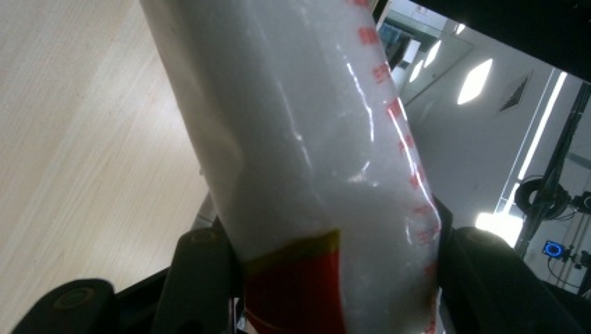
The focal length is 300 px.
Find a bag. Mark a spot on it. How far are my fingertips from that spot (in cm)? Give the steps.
Where the fingertips would meet: pixel (318, 184), depth ≈ 11.2 cm
Bag: pixel (307, 167), depth ≈ 6.4 cm
Forward = object depth − fingertip depth = 6.4 − 11.2 = -4.8 cm
Right of the fingertips ≈ -0.6 cm
Down from the fingertips ≈ -0.6 cm
Distance = √(forward² + right² + down²) = √((-4.8)² + (-0.6)² + (-0.6)²) = 4.9 cm
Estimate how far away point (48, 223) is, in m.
0.245
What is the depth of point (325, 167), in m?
0.065
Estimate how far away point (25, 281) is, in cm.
24.7
